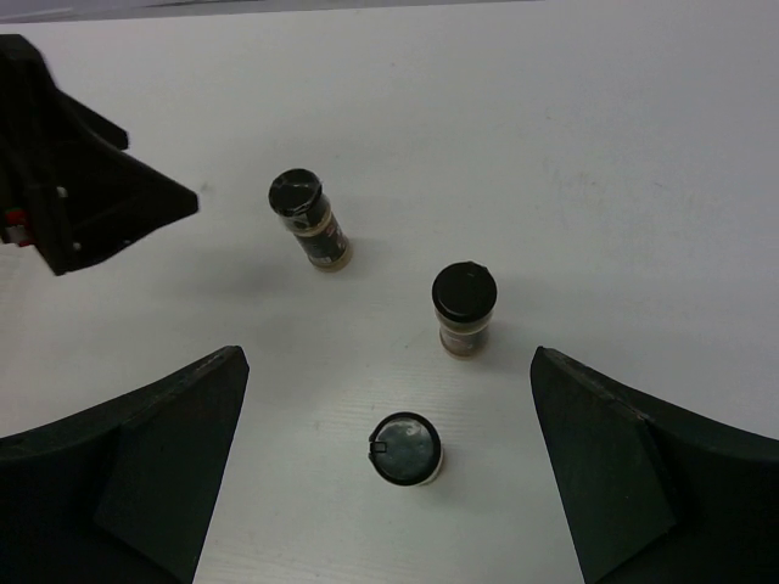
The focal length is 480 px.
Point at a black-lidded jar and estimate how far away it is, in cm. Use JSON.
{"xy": [298, 201], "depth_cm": 34.3}
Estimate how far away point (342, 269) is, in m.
0.434
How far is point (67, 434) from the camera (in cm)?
8.0
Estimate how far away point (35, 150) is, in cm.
19.4
